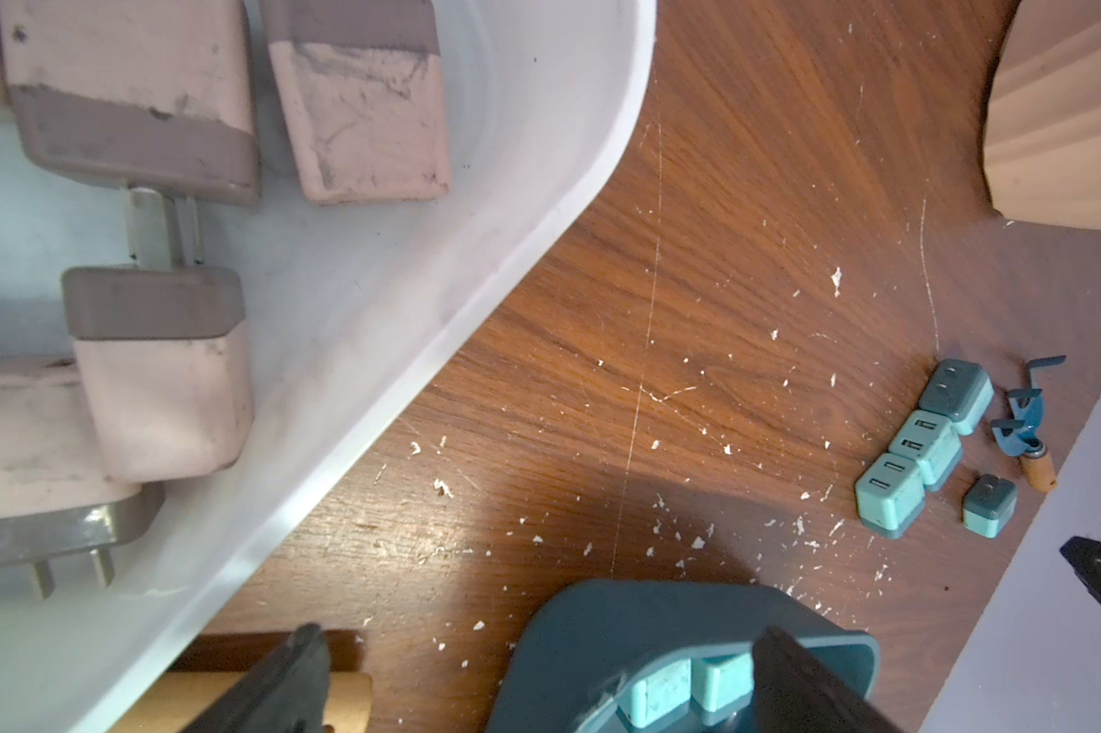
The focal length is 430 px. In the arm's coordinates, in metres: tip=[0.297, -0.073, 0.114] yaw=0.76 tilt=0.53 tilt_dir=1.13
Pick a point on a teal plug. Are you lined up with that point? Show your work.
Teal plug: pixel (890, 492)
Spot straight below the gripper: (424, 452)
Error right in the image ≈ 0.318 m
Error up in the image ≈ -0.087 m
Image right, in the arm's axes = (cos(yaw), sin(yaw)) = (cos(0.76), sin(0.76)) = (0.725, 0.689)
Image up, in the arm's axes = (-sin(yaw), cos(yaw)) = (-0.689, 0.725)
Move = error right × image right + error up × image up = 0.318 × (0.725, 0.689) + (-0.087) × (-0.689, 0.725) = (0.290, 0.156) m
Target = tip + move = (0.297, -0.073) + (0.290, 0.156) = (0.587, 0.083) m
Distance to move = √(0.290² + 0.156²) = 0.329 m
Lined up (within 0.02 m)? 0.329 ≥ 0.02, so no
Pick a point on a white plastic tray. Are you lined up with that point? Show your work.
White plastic tray: pixel (528, 37)
Spot straight below the gripper: (424, 452)
Error right in the image ≈ 0.036 m
Error up in the image ≈ 0.130 m
Image right, in the arm's axes = (cos(yaw), sin(yaw)) = (cos(0.76), sin(0.76)) = (0.725, 0.689)
Image up, in the arm's axes = (-sin(yaw), cos(yaw)) = (-0.689, 0.725)
Move = error right × image right + error up × image up = 0.036 × (0.725, 0.689) + 0.130 × (-0.689, 0.725) = (-0.063, 0.119) m
Target = tip + move = (0.297, -0.073) + (-0.063, 0.119) = (0.234, 0.046) m
Distance to move = √((-0.063)² + 0.119²) = 0.135 m
Lined up (within 0.02 m)? 0.135 ≥ 0.02, so no
